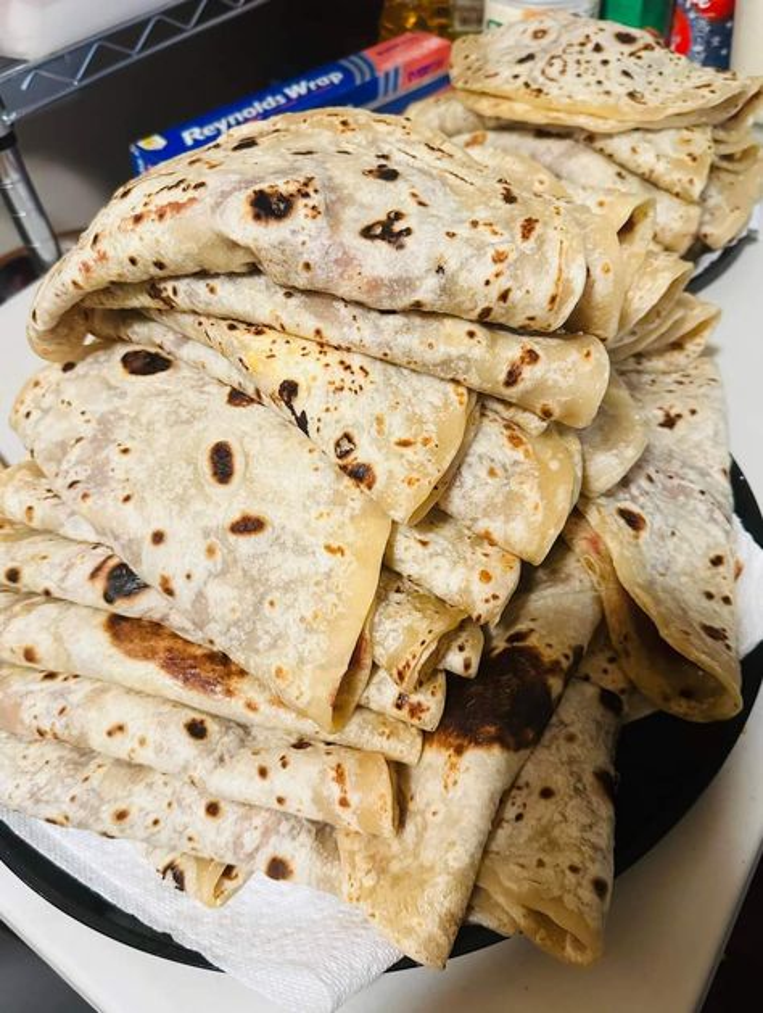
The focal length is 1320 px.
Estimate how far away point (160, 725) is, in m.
0.539
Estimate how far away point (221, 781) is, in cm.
53.0
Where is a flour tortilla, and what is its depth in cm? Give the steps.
Location: (329, 224)
Edges: (87, 229), (575, 234)
Apparent span = √((575 - 87)² + (234 - 229)²) = 488 px
Real span ≈ 18.3 cm
Distance = focal length × real span / apparent span = 1320 × 18.3 / 488 = 49.5 cm
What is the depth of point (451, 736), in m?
0.532
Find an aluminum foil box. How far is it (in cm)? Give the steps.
Location: (317, 87)
Edges: (131, 152), (449, 52)
Apparent span = √((449 - 131)² + (152 - 52)²) = 333 px
Real span ≈ 24.0 cm
Distance = focal length × real span / apparent span = 1320 × 24.0 / 333 = 95.1 cm
